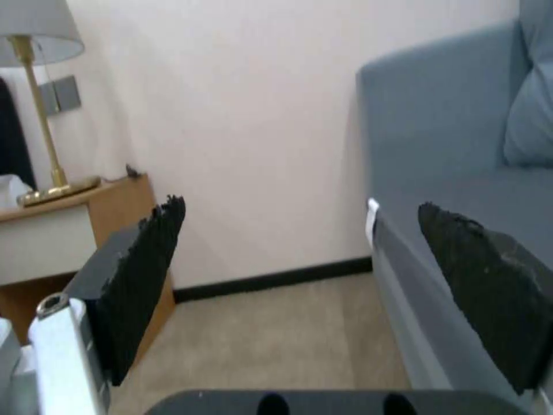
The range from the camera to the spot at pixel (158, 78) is 1093 millimetres.
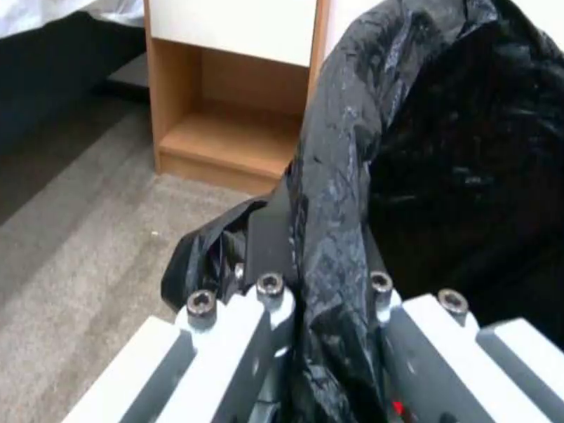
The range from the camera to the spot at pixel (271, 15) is 716 millimetres.
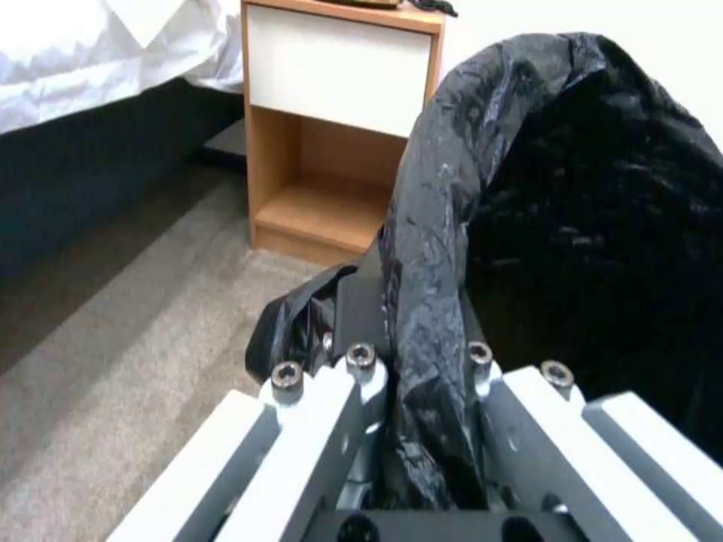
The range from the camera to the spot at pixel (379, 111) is 746 millimetres.
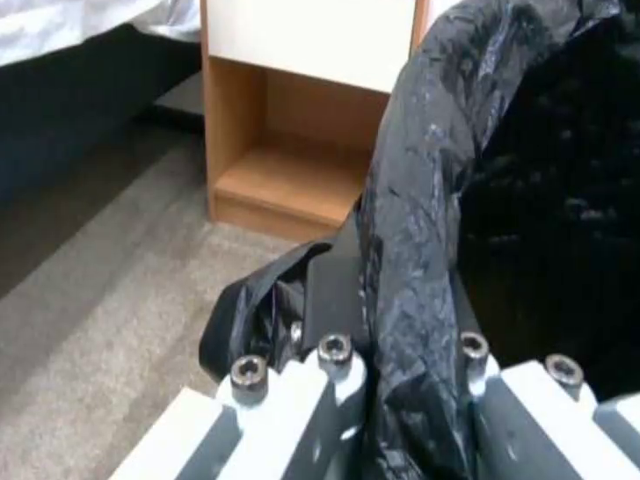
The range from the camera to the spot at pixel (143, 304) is 753 millimetres.
